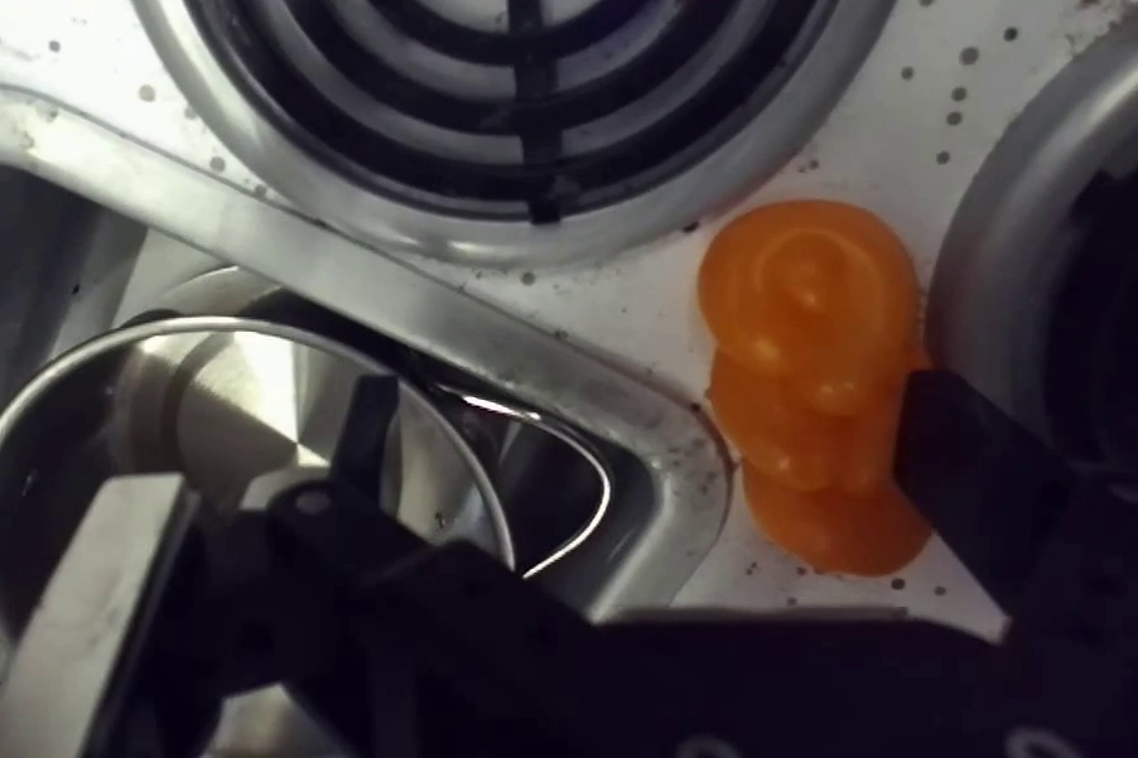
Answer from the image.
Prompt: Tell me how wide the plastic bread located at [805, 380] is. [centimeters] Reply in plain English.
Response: The real-world width of the plastic bread located at [805, 380] is close to 3 centimeters.

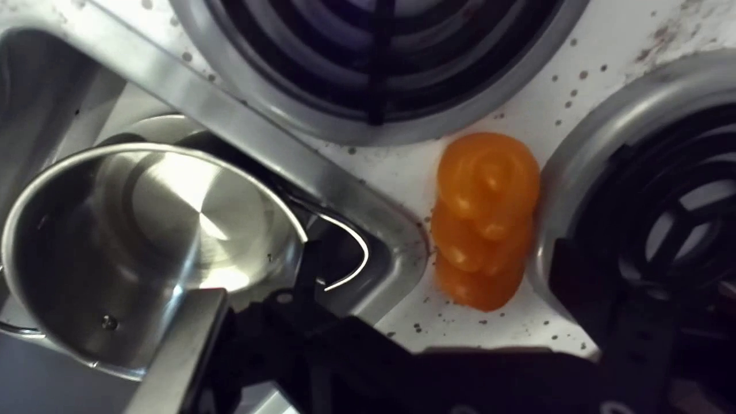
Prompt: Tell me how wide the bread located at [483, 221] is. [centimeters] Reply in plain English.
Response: The real-world width of the bread located at [483, 221] is close to 4 centimeters.

